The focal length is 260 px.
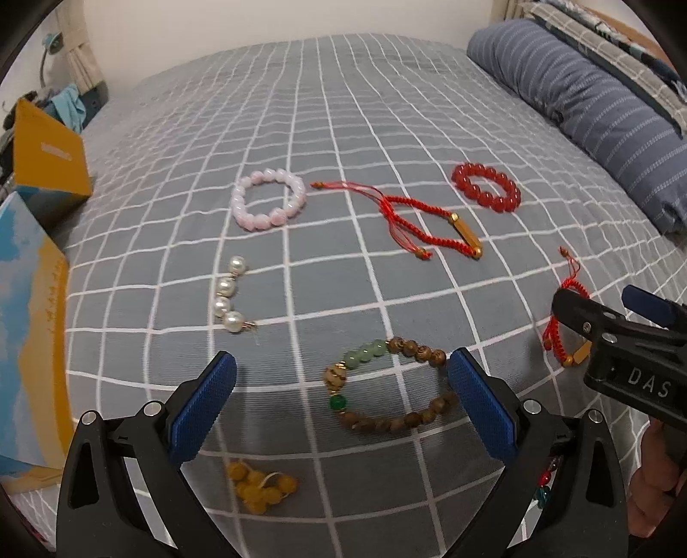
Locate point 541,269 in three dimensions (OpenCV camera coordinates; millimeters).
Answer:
(154, -9, 160)

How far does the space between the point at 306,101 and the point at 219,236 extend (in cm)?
32.2

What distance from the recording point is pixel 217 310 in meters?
0.14

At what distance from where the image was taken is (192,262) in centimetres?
16.7

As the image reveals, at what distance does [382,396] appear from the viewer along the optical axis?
120 millimetres

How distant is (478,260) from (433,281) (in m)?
0.04

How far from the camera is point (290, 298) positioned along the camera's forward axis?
148 mm

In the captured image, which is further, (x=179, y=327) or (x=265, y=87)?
(x=265, y=87)

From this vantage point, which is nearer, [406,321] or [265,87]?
[406,321]

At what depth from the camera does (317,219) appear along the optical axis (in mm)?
185

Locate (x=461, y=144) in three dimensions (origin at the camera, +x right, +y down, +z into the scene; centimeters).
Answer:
(15.0, -17.2, 27.4)

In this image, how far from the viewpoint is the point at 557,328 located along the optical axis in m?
0.13

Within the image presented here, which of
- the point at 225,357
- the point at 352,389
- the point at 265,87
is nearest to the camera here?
the point at 225,357

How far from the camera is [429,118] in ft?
1.08

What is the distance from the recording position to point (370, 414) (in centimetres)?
11.6

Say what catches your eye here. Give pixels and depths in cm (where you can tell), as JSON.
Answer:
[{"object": "short pearl string", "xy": [228, 296]}, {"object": "grey checked bed cover", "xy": [344, 129], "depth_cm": 28.9}, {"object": "pink bead bracelet", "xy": [269, 204]}]

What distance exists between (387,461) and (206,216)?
0.703 feet

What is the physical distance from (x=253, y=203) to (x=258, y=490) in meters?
0.20
